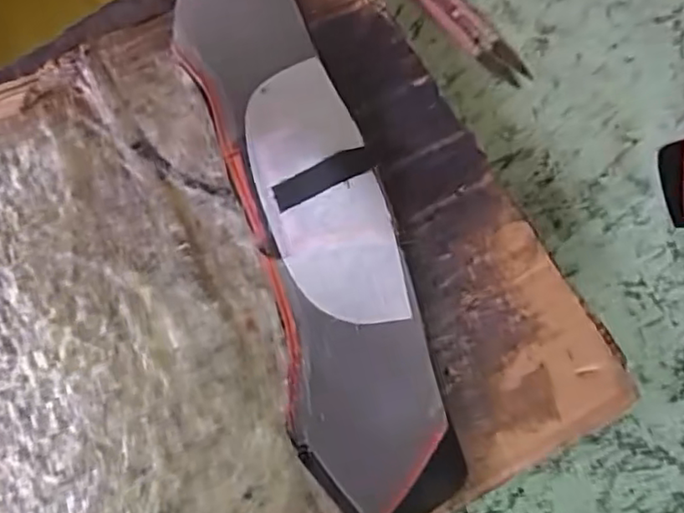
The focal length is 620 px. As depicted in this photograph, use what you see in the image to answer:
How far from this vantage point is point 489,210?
33.4 centimetres

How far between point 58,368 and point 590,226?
0.990 feet

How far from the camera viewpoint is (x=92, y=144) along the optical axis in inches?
13.26

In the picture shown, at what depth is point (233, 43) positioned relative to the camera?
35.0 centimetres

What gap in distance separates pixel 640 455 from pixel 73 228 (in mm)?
324

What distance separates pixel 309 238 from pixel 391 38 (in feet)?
0.45

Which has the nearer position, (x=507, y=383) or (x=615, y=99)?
(x=507, y=383)

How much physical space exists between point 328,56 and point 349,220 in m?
0.11

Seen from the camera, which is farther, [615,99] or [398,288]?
[615,99]

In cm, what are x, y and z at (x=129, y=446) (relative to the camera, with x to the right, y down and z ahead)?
(-10.2, 9.1, 29.7)

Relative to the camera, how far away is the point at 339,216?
11.88 inches

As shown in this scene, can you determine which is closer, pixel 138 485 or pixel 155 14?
pixel 138 485

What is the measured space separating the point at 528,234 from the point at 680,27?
196mm

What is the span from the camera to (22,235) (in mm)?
321

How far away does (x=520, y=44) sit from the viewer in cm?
39.9

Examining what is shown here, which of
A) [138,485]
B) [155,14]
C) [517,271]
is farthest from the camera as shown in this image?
[155,14]

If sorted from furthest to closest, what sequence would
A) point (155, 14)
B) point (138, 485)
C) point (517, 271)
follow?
point (155, 14)
point (517, 271)
point (138, 485)

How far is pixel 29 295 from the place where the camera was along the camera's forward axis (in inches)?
12.30

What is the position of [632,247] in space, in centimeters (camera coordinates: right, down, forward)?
(16.9, -0.5, 37.0)

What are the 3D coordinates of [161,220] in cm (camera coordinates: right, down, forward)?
(-9.5, -1.9, 32.2)

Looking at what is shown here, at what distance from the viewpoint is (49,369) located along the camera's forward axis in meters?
0.30

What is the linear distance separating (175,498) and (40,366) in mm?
93

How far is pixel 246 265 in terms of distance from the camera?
323 millimetres
